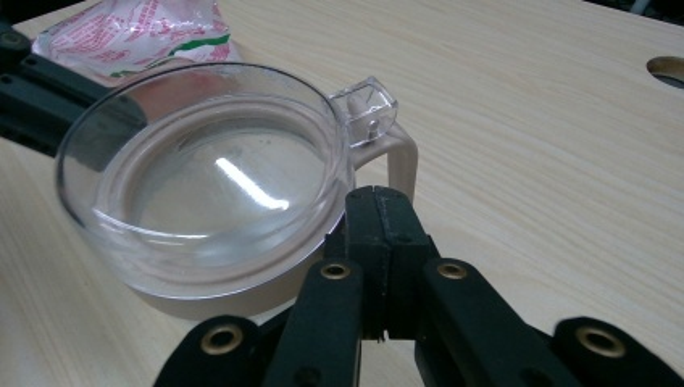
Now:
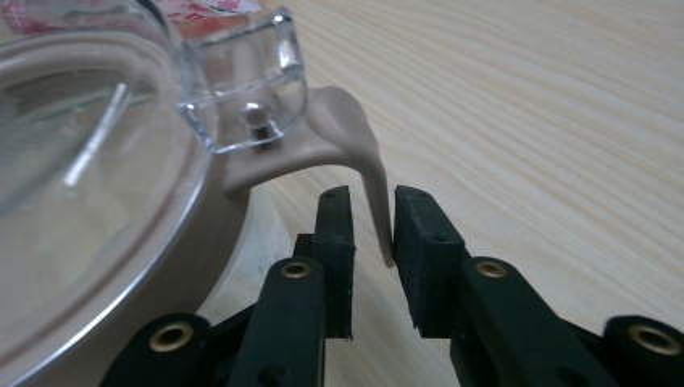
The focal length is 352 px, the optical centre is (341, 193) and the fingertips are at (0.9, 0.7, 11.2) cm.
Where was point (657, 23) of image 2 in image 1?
[532, 76]
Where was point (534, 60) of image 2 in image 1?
[453, 102]
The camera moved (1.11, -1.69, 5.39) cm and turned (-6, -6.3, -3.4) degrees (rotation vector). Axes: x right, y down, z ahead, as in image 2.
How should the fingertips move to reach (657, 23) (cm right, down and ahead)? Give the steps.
Same point in image 1: (532, 76)
Lens distortion: small
With the camera's turn undone = (532, 76) rotated by (6, 6.3, 3.4) degrees = (604, 37)
Disparity in x = 604 − 657 = -53 px
Pixels from centre = 604 − 341 = 263 px
Depth = (focal length × move right − pixels from centre × move ahead) / disparity = (352 × 1.11 − 263 × 5.39) / (-53) = (390.72 − 1417.57) / (-53) = -1026.85 / (-53) = 19.4 cm
Right of the camera = (x − centre x) × depth / focal length = (657 − 341) × 19.4 / 352 = 17.4 cm
Down from the camera = (y − centre y) × depth / focal length = (23 − 193) × 19.4 / 352 = -9.4 cm
Offset = (right, down, depth) − fingertips = (17.4, -9.4, 19.4) − (0.9, 0.7, 11.2) = (16.5, -10.1, 8.2) cm
Between the fingers? no
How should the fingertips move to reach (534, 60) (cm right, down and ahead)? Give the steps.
Same point in image 1: (453, 102)
Lens distortion: small
With the camera's turn undone = (453, 102) rotated by (6, 6.3, 3.4) degrees = (509, 65)
Disparity in x = 509 − 534 = -25 px
Pixels from centre = 509 − 341 = 168 px
Depth = (focal length × move right − pixels from centre × move ahead) / disparity = (352 × 1.11 − 168 × 5.39) / (-25) = (390.72 − 905.52) / (-25) = -514.8 / (-25) = 20.6 cm
Right of the camera ≈ 11.4 cm
Down from the camera ≈ -7.9 cm
Offset = (right, down, depth) − fingertips = (11.4, -7.9, 20.6) − (0.9, 0.7, 11.2) = (10.5, -8.6, 9.4) cm
Between the fingers? no
